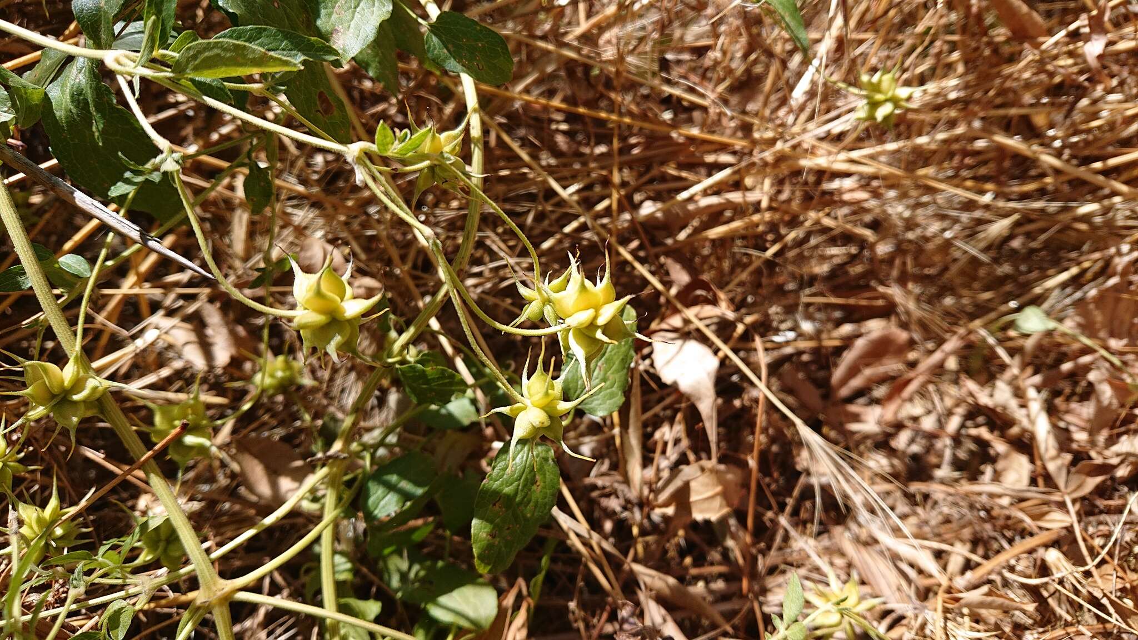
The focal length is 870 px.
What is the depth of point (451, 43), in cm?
20.7
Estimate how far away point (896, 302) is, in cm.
30.4
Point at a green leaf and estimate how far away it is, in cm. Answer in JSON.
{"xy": [100, 139], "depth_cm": 19.6}
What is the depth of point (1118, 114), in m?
0.29
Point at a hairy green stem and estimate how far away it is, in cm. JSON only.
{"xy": [334, 498], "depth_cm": 21.4}
